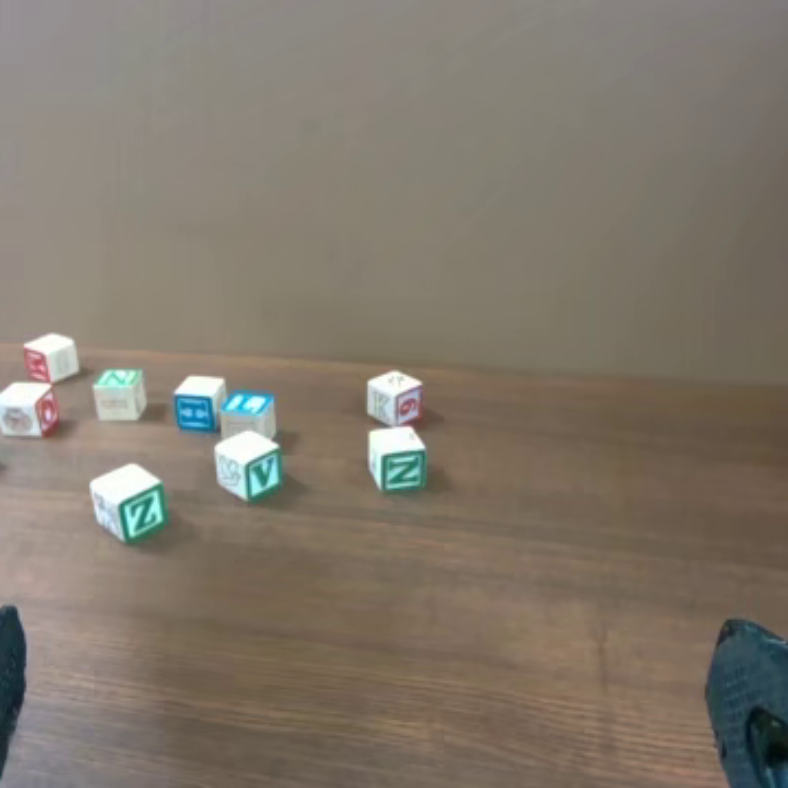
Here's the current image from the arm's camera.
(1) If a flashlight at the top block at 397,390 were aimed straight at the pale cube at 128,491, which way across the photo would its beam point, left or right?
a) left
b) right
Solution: a) left
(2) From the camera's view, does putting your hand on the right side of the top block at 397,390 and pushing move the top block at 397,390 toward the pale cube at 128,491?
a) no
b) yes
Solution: b) yes
